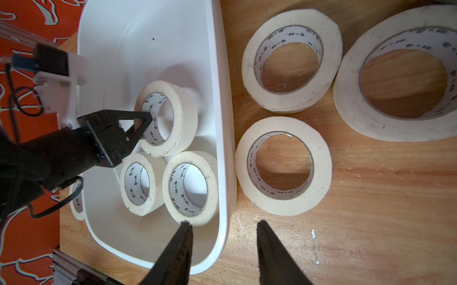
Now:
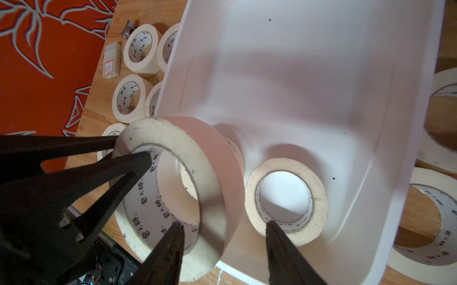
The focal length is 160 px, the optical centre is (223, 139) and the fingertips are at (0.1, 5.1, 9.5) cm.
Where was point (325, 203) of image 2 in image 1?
[213, 179]
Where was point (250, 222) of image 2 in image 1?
[172, 217]
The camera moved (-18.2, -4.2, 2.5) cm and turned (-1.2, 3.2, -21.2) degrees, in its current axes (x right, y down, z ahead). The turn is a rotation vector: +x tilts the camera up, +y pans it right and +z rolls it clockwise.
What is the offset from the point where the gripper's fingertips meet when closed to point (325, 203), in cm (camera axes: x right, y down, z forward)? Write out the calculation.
Same point in image 1: (213, 179)
Lens distortion: small
Without the rotation = (213, 179) rotated by (1.2, -3.2, 21.2) degrees = (191, 168)
Shift in x = 191 - 325 = -134 px
Pixels from centre = 191 - 223 = -32 px
Depth = (focal length * move right - pixels from centre * move ahead) / shift = (160 * (-18.2) - (-32) * 2.5) / (-134) = (-2912 - (-80)) / (-134) = -2832 / (-134) = 21.1 cm
Right of the camera ≈ 13.4 cm
Down from the camera ≈ 7.9 cm
Offset = (right, down, depth) - fingertips = (13.4, 7.9, 21.1) - (0.1, 5.1, 9.5) = (13.3, 2.8, 11.6) cm
Would closing now pinch that exact spot? no
